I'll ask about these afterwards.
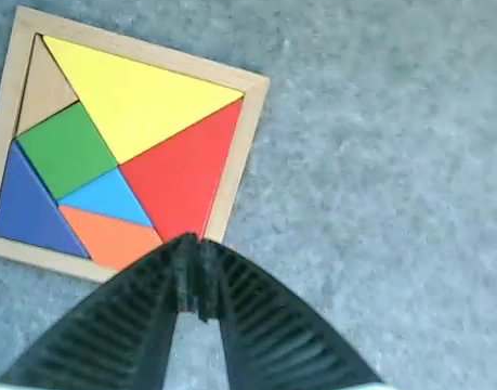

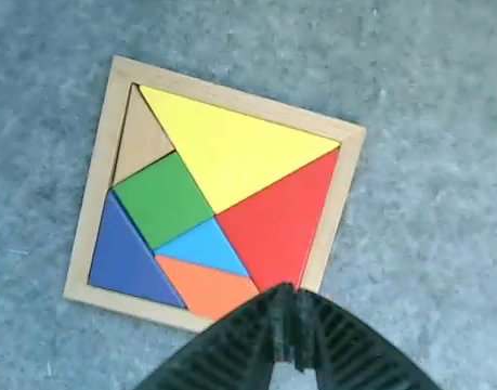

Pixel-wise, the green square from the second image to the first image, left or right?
left
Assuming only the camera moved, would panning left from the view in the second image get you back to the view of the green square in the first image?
no
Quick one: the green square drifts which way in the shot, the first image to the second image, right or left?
right
